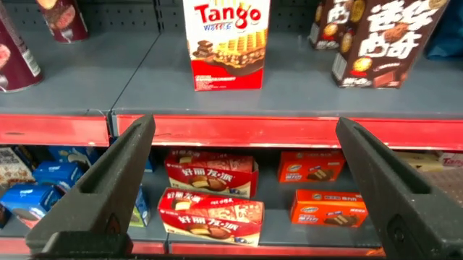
- how long is the Tango waffle box seen at x=206, y=216
Answer in cm.
- 22.4 centimeters.
- From where this photo was taken, how far away is the Tango waffle box seen at x=206, y=216, in cm?
- 49.5 centimeters.
- Using depth, how far is the can seen at x=61, y=13 from the Tango waffle box seen at x=206, y=216, in cm?
- 47.1 centimeters.
- Compute the depth of the can seen at x=61, y=13 in camera coordinates. Answer in cm.
- 41.8 centimeters.
